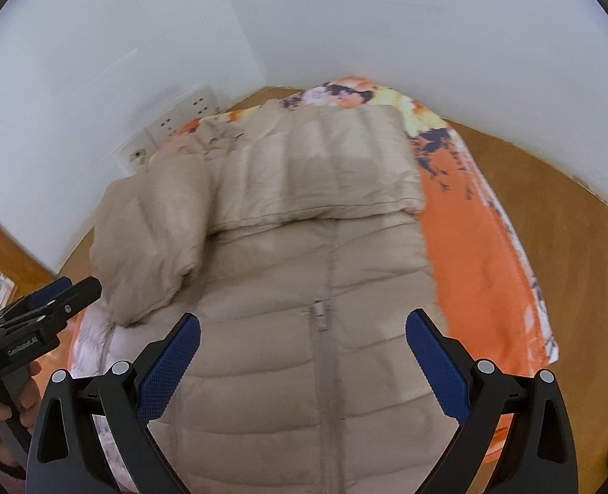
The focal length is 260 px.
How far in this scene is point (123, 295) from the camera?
8.70 inches

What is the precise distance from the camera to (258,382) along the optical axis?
16.7 centimetres

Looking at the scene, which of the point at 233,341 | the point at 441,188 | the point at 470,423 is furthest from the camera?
the point at 441,188

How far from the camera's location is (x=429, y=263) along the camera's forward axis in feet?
0.622

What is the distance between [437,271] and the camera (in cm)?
19.7

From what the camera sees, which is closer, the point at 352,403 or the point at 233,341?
the point at 352,403

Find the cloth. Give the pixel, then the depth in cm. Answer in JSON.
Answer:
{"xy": [474, 270], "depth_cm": 18.6}

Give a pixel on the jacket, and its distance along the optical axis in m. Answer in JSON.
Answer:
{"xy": [306, 262], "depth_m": 0.219}

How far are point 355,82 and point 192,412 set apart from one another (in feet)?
1.649

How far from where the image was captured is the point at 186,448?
14.3 cm

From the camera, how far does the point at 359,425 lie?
5.24 inches

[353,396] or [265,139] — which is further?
[265,139]

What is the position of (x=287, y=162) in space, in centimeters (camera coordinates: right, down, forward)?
(-1.9, -9.4, 27.2)

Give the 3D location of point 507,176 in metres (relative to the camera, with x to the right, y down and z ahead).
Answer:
(0.263, -0.090, 0.242)

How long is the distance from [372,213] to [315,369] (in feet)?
0.451

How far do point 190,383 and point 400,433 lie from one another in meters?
0.164

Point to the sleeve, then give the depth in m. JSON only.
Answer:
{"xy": [151, 249], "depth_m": 0.224}

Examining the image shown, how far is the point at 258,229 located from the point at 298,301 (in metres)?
0.094

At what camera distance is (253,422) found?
149mm

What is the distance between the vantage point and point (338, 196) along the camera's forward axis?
0.230m
